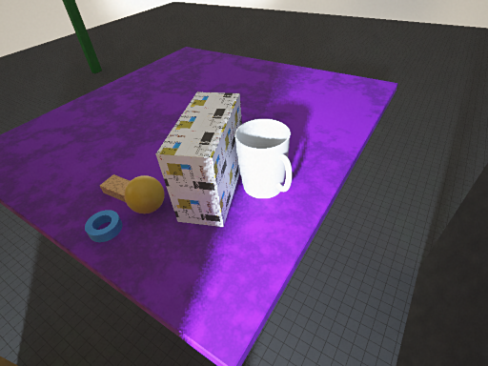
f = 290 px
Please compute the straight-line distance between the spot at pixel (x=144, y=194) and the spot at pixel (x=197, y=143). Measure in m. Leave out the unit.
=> 0.141
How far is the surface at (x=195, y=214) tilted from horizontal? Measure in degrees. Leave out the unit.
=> 90
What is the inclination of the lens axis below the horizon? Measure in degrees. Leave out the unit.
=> 43
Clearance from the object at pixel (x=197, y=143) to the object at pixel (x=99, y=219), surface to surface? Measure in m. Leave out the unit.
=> 0.098
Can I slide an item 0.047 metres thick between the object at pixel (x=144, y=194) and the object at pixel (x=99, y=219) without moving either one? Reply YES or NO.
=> NO
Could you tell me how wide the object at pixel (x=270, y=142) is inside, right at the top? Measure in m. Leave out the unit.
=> 0.089
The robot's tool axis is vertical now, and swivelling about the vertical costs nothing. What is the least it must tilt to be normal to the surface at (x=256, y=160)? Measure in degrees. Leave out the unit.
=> 88
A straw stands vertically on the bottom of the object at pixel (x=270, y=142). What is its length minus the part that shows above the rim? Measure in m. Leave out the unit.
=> 0.113
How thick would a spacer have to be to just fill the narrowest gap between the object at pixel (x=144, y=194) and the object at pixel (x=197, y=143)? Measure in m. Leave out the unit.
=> 0.031
